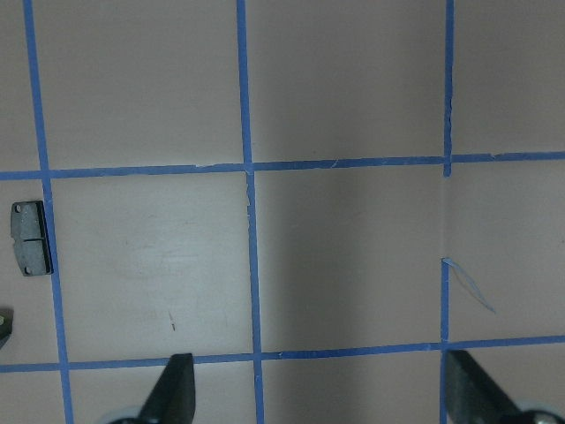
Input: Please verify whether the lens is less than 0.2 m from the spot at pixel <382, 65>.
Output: no
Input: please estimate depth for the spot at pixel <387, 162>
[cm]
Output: about 49.6 cm
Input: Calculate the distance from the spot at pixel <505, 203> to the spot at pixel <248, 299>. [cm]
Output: about 34.1 cm
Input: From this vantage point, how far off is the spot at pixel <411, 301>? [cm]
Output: about 51.8 cm
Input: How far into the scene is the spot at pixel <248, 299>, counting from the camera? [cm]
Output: about 50.8 cm
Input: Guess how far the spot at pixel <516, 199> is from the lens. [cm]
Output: about 50.9 cm
